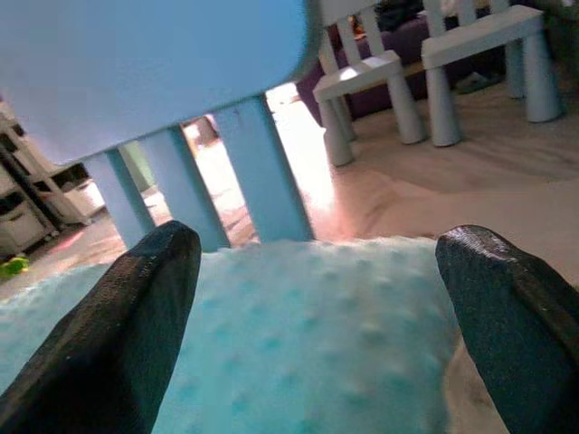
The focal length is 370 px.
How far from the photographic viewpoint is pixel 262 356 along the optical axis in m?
0.142

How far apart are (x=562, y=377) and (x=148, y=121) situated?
0.284m

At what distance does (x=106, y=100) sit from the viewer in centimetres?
28.5

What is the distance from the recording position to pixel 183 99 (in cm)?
25.5

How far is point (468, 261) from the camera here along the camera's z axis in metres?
0.087

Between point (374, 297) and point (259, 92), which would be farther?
point (259, 92)

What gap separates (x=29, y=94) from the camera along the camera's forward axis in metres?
0.318

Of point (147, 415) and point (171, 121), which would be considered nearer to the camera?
point (147, 415)

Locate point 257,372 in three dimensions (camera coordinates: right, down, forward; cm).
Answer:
(-1.2, 5.7, 13.6)

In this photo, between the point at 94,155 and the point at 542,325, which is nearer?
the point at 542,325

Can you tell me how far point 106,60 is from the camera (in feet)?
0.868

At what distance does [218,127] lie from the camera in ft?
0.853

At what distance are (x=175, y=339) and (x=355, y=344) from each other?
74 millimetres

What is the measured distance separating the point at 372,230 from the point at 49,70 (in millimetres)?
753

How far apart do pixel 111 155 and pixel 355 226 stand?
693mm

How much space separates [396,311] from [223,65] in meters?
0.180

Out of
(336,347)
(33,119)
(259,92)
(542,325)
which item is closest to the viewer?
(542,325)

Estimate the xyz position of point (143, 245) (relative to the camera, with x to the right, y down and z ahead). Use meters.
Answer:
(-0.033, 0.006, 0.083)

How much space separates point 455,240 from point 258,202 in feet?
0.618

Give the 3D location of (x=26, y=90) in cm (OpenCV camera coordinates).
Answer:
(-23.0, -11.1, 31.6)

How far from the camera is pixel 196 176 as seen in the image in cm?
32.1

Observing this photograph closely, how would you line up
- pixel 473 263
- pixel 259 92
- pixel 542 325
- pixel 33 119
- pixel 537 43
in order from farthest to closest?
1. pixel 537 43
2. pixel 33 119
3. pixel 259 92
4. pixel 473 263
5. pixel 542 325

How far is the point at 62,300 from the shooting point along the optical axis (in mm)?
253
